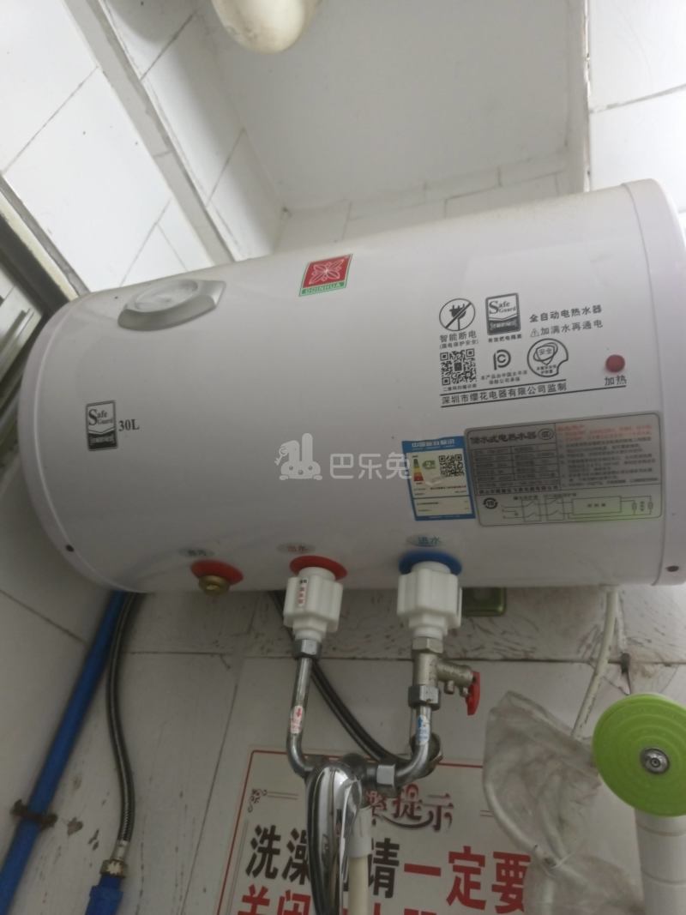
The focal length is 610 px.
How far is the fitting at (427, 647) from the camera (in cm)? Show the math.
Edges: (411, 643), (443, 648)
Real span ≈ 2.5 cm
Apparent span = √((443 − 411)² + (648 − 643)²) = 32 px
Distance = focal length × real span / apparent span = 610 × 2.5 / 32 = 47.7 cm
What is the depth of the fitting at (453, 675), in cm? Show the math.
Edges: (436, 668), (475, 680)
Real span ≈ 3.1 cm
Apparent span = √((475 − 436)² + (680 − 668)²) = 41 px
Distance = focal length × real span / apparent span = 610 × 3.1 / 41 = 46.1 cm
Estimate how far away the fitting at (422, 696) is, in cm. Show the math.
Edges: (408, 697), (440, 697)
Real span ≈ 2.4 cm
Apparent span = 440 − 408 = 32 px
Distance = focal length × real span / apparent span = 610 × 2.4 / 32 = 45.8 cm
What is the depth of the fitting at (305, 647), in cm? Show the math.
Edges: (293, 648), (321, 648)
Real span ≈ 2.3 cm
Apparent span = 321 − 293 = 28 px
Distance = focal length × real span / apparent span = 610 × 2.3 / 28 = 50.1 cm
